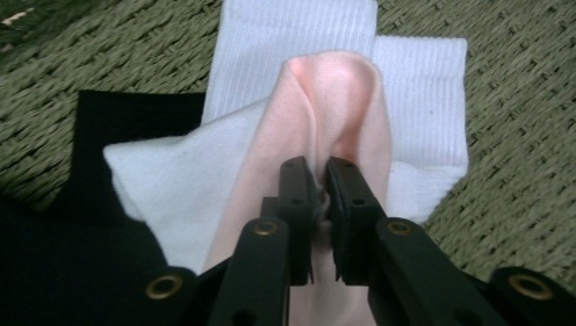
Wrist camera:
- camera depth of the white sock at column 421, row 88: 14 cm
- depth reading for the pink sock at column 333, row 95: 10 cm
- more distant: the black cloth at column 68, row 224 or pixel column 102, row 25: pixel column 102, row 25
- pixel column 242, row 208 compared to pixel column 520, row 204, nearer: pixel column 242, row 208
